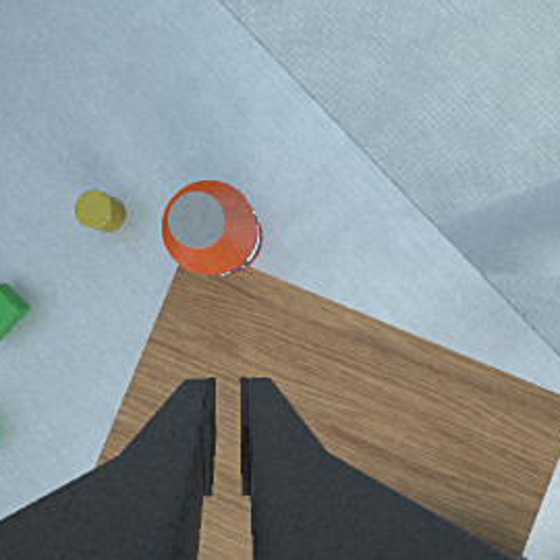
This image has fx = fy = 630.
The surface at (x=227, y=322) and the bottle at pixel (x=208, y=225) differ in depth, and the closer of them is the bottle at pixel (x=208, y=225).
In camera coordinates, the cylinder at pixel (x=100, y=212) has a depth of 46.0 centimetres.
The surface at (x=465, y=376) lies at roughly 50.2 centimetres from the camera.
